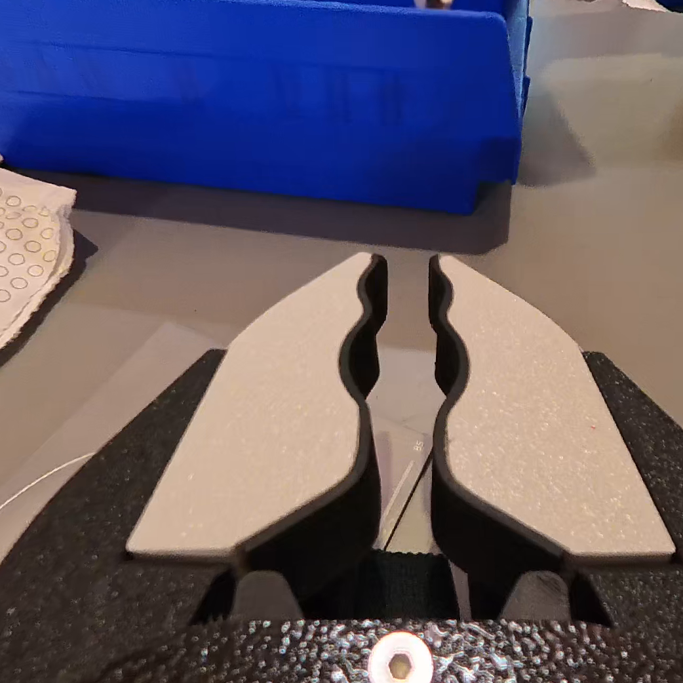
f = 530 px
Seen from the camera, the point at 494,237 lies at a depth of 25.1 cm.
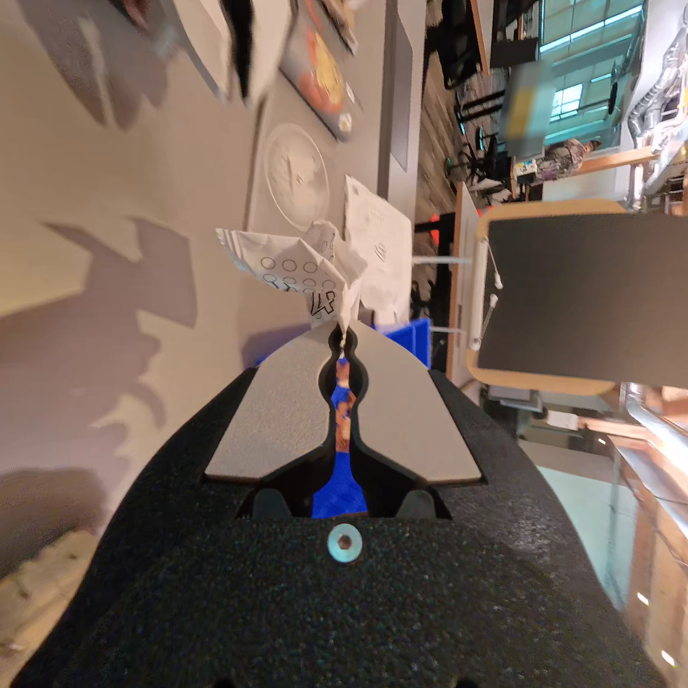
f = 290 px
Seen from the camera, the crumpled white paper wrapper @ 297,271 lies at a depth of 11.7 cm.
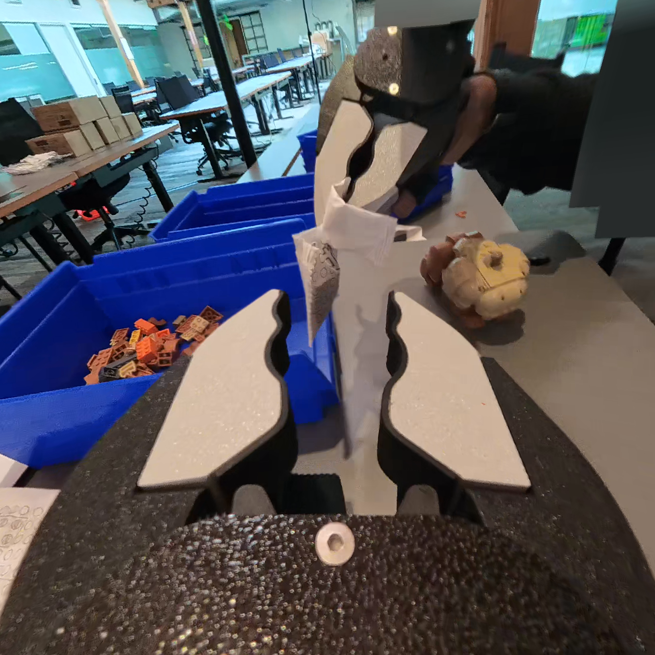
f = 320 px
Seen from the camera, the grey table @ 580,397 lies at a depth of 25.9 cm.
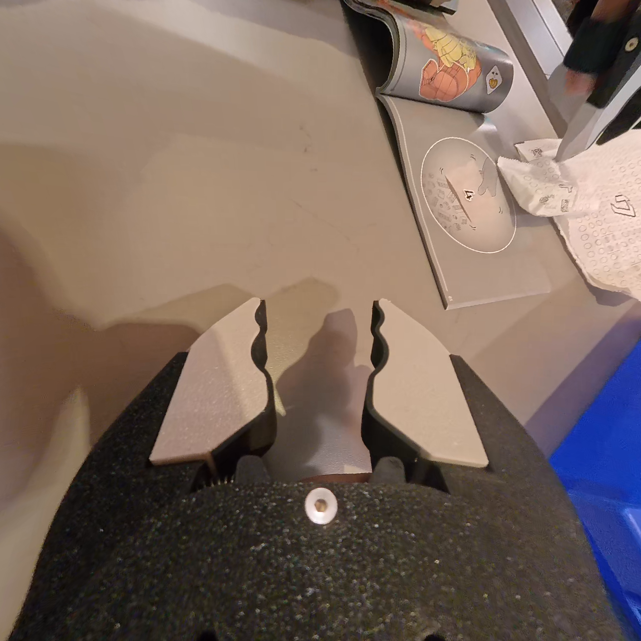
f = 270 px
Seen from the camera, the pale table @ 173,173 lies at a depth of 15.4 cm.
